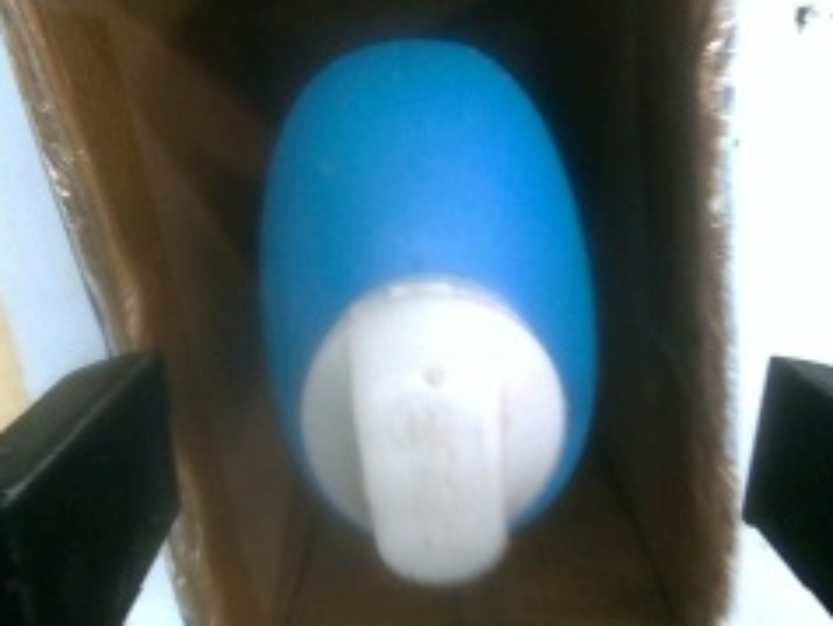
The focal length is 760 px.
1. Does the white cap at (432, 396) measure over 5 cm across?
No.
2. How far should the white cap at (432, 396) move left/right, up/down and forward/back, in the camera's frame, to reach where the blue bottle at (428, 316) is?
0.0 cm to the left, 0.9 cm up, 0.4 cm forward.
